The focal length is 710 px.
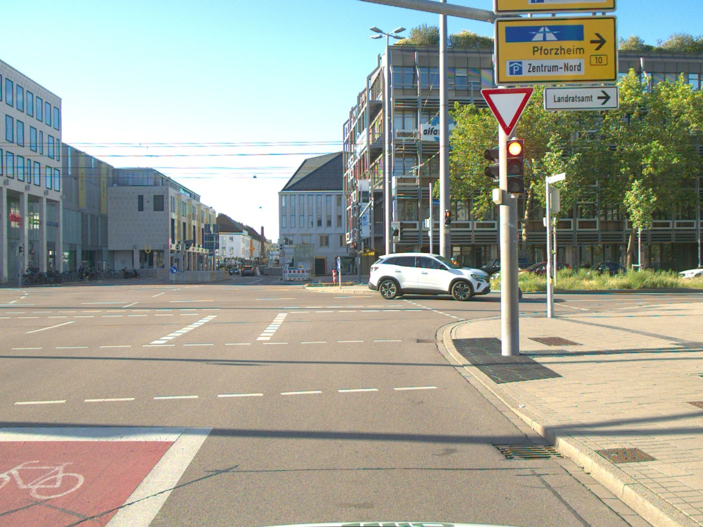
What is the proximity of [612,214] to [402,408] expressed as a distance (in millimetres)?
68134

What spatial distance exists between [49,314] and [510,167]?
4231cm

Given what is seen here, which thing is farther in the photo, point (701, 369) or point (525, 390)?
point (701, 369)

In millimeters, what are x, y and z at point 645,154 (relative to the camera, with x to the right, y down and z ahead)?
(22938, -8106, 55038)

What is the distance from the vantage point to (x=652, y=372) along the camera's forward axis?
902 cm

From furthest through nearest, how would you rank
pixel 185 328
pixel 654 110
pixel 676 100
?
1. pixel 654 110
2. pixel 676 100
3. pixel 185 328

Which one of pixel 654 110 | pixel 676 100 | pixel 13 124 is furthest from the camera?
pixel 13 124

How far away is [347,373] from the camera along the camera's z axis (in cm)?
952

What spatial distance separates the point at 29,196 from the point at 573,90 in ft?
249

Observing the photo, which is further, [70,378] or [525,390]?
[70,378]

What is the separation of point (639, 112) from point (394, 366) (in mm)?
54217

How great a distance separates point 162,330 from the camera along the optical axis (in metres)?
15.4

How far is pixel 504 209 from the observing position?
68271 millimetres

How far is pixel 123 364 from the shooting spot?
10.2m

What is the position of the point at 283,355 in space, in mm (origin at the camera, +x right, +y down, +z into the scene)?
(-1074, 1387, 11218)

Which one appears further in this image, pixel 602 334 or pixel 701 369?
pixel 602 334

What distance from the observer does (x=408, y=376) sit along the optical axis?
31.2 feet

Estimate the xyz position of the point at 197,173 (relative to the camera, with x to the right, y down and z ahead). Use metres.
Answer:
(-7.87, -4.38, 36.36)

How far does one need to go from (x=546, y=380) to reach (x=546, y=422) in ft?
7.01

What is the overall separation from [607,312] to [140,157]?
25.3 m

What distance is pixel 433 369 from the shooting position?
9868mm

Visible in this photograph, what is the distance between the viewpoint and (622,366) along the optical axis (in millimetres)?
9546

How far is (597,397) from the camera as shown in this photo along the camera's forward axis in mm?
7640
